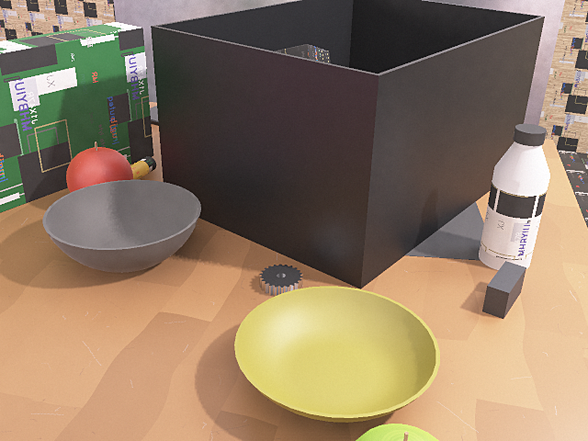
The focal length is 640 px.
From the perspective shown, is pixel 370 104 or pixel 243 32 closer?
pixel 370 104

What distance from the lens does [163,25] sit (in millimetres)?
722

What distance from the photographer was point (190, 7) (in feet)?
4.326

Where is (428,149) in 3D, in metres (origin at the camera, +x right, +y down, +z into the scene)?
(0.142, -0.075, 0.675)

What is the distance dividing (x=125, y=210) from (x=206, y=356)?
0.851 feet

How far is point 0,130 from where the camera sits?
2.453 feet

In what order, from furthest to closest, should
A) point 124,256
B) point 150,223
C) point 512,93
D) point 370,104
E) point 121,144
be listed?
point 121,144
point 512,93
point 150,223
point 124,256
point 370,104

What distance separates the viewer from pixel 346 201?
622 millimetres

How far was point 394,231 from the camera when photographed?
672 mm

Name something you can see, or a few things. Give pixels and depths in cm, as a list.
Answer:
- block [503,289]: 60.2 cm

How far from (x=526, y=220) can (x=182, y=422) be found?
15.66 inches

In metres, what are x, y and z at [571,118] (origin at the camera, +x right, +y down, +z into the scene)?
(1.519, -0.557, 3.504)

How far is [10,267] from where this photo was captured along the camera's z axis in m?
0.672

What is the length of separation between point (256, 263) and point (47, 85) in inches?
13.61

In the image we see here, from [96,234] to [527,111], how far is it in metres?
0.906

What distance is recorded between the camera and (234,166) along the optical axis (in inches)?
27.85

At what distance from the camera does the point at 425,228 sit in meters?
0.736

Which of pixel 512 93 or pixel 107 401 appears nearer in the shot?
pixel 107 401
